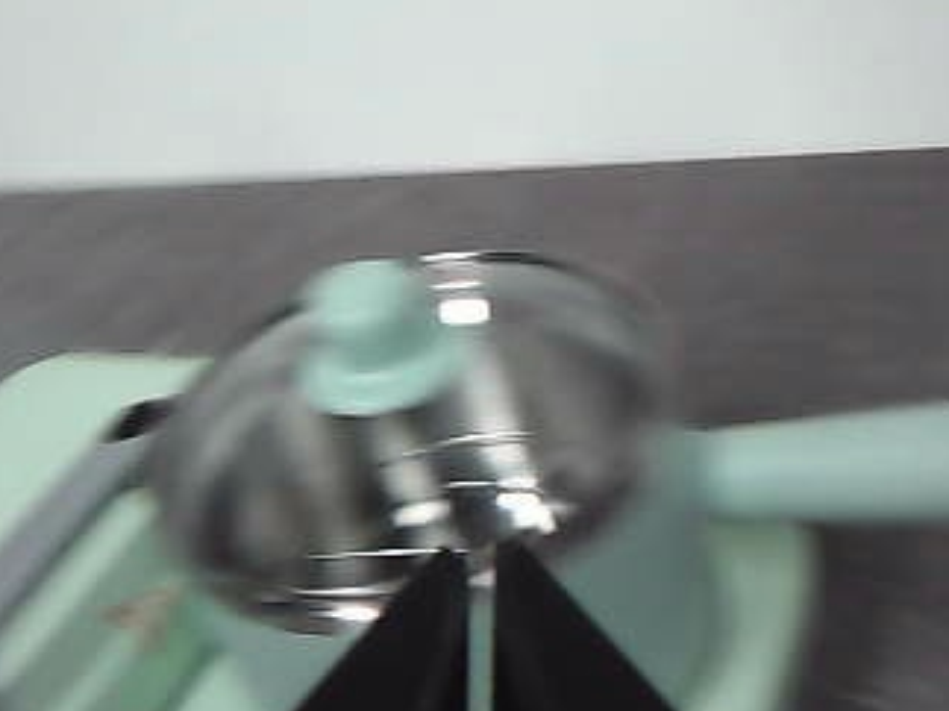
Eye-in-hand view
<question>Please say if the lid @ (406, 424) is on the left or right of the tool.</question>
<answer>I'd say left.</answer>
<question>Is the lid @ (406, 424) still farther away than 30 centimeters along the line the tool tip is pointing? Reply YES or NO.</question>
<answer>NO</answer>
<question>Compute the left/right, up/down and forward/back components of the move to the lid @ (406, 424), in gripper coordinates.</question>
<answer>Move 1.9 centimeters to the left, 10.2 centimeters down and 22.5 centimeters forward.</answer>
